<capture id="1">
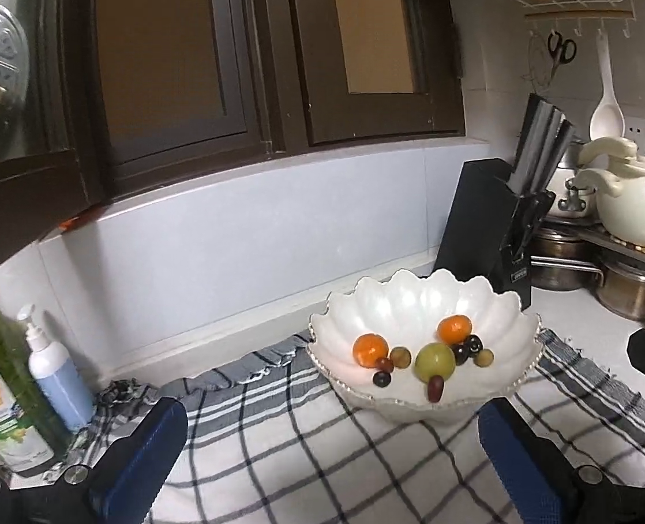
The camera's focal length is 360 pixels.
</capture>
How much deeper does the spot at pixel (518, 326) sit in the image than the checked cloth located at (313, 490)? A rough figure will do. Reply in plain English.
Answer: 11 cm farther.
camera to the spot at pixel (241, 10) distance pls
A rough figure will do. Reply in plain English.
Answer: Somewhere near 49 cm.
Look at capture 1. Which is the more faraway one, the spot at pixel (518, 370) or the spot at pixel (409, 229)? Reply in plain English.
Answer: My answer is the spot at pixel (409, 229).
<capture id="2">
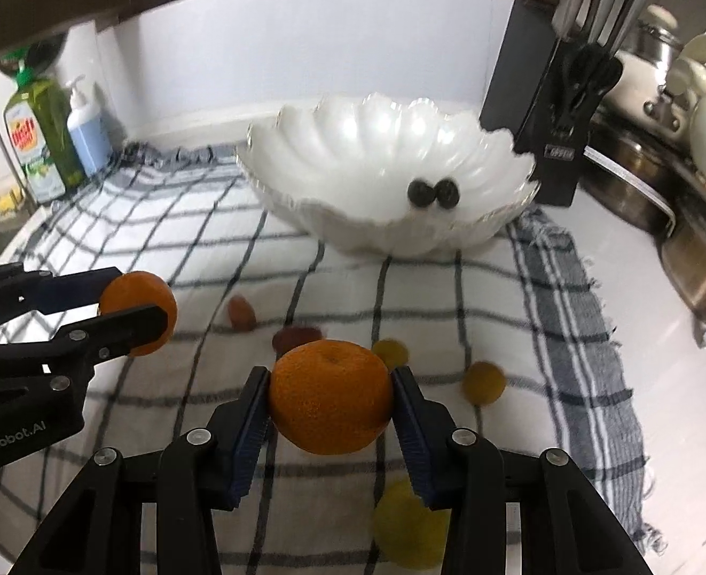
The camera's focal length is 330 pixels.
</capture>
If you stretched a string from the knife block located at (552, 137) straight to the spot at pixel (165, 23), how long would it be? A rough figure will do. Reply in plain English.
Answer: 52 cm
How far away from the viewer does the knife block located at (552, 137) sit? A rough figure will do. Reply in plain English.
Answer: Maybe 28 cm.
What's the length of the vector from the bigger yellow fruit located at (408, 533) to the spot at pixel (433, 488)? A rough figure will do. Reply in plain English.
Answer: Estimated: 7 cm.
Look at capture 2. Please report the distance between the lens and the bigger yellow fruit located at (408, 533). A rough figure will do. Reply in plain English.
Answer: The camera is 11 cm from the bigger yellow fruit located at (408, 533).
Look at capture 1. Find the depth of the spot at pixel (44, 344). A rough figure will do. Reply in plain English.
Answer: Looks like 32 cm.
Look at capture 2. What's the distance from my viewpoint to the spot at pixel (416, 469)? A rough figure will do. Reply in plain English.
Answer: The camera is 8 cm from the spot at pixel (416, 469).
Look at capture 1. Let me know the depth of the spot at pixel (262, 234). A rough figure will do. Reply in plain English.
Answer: Around 48 cm.
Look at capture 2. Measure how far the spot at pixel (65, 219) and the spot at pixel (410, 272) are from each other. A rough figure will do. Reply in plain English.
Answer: Straight line: 47 cm.
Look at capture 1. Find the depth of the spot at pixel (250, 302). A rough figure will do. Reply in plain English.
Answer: Its depth is about 50 cm.
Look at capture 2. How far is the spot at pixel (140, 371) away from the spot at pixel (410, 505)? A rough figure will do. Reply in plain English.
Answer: Estimated: 19 cm.
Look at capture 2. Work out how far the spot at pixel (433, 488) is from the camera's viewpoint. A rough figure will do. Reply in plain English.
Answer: Approximately 7 cm.
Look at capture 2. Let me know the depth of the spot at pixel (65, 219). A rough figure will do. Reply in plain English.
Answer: Close to 33 cm.
